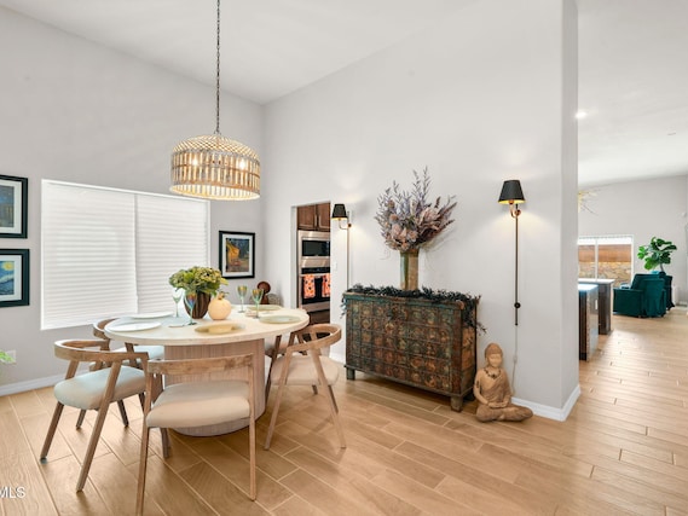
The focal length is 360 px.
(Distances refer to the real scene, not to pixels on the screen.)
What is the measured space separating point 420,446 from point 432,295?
1220 mm

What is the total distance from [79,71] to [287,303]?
3.59 m

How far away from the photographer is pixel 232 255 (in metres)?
5.02

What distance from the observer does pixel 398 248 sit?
344cm

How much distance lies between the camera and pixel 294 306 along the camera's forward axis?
16.8ft

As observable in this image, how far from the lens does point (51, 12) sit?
326 centimetres

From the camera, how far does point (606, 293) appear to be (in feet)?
18.7

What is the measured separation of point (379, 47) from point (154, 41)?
96.6 inches

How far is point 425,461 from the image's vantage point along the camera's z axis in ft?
7.41

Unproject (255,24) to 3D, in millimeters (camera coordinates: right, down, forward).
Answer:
(-886, -2328, 3522)

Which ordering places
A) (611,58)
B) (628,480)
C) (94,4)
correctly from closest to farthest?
(628,480)
(94,4)
(611,58)

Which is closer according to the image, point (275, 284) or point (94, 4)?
point (94, 4)

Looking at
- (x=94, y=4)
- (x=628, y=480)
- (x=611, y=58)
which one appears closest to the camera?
(x=628, y=480)

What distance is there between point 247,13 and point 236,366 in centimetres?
327

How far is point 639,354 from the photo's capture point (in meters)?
4.80

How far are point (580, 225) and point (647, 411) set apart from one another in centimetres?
887

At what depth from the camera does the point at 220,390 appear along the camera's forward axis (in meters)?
2.06

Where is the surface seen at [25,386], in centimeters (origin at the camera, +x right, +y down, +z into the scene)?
(-303, 122, 326)

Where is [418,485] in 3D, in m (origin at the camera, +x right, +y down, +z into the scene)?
(0.41, 1.27, 2.02)

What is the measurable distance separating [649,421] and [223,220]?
488 centimetres

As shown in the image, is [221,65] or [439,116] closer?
[439,116]

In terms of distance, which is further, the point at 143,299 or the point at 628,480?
the point at 143,299

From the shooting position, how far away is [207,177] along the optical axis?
2503mm
